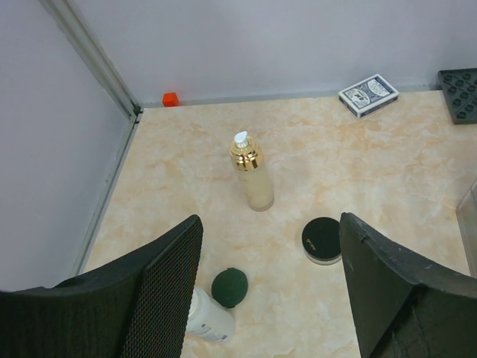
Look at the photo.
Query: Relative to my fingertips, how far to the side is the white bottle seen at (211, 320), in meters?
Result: Probably 0.062 meters to the left.
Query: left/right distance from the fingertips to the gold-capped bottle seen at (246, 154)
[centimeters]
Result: That's 3.1 centimeters to the left.
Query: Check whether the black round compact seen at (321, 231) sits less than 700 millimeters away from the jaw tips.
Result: Yes
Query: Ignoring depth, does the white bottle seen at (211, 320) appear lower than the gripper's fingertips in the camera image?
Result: Yes.
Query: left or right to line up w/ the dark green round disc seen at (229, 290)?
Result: Looks like left.
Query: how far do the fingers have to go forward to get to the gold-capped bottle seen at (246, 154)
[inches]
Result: 8.0 inches.
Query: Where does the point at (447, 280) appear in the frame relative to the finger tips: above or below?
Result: The point at (447, 280) appears below the finger tips in the frame.
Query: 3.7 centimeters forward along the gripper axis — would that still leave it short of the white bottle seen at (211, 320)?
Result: No
